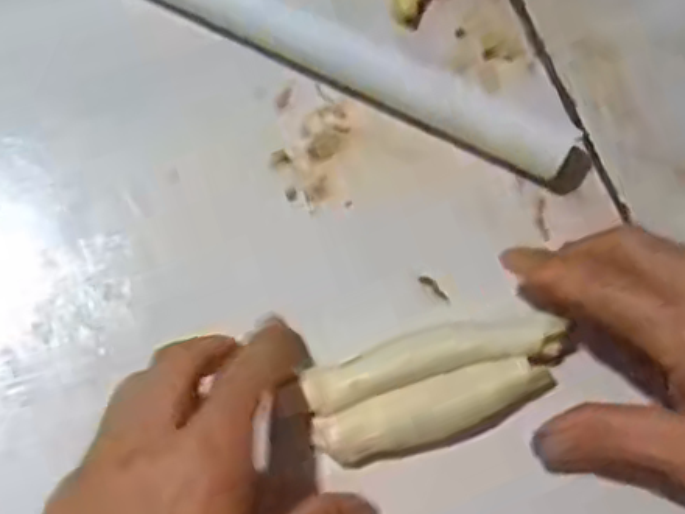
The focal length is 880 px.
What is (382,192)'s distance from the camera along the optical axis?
0.475m

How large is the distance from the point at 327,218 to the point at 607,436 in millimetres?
204

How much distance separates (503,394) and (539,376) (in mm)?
18

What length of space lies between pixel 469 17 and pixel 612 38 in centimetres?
6.8

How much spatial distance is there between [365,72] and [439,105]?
0.122ft

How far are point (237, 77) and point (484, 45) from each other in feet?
0.432

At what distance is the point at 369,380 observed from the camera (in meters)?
0.362

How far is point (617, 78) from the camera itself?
41.4 centimetres

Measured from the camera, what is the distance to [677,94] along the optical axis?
41.4 cm

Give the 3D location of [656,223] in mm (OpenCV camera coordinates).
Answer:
(142, -15, 401)

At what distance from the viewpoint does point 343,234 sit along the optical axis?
481mm

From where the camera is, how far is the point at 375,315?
482 millimetres

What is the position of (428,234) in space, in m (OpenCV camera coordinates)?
(0.047, -0.012, 0.475)

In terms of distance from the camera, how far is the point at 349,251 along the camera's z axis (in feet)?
1.580

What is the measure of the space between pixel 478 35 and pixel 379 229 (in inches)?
4.63

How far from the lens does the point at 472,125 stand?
15.35 inches

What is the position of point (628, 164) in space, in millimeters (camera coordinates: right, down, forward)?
(131, -43, 406)

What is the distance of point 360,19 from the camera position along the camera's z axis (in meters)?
0.412
